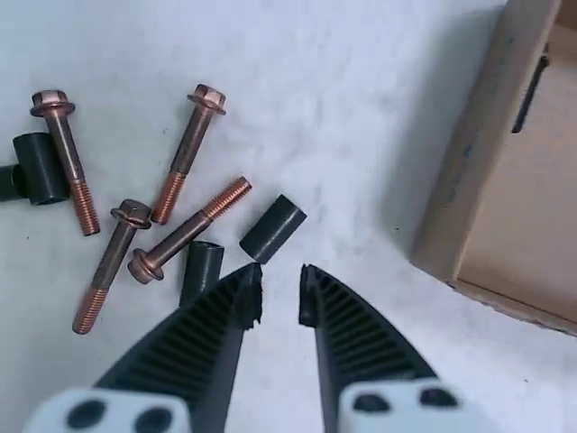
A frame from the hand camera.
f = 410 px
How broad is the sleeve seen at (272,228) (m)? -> About 0.018 m
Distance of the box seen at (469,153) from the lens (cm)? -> About 20.2 cm
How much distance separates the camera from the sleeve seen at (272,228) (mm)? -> About 207 mm
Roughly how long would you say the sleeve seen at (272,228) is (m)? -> About 0.036 m
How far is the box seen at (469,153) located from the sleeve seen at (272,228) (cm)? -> About 10.5 cm
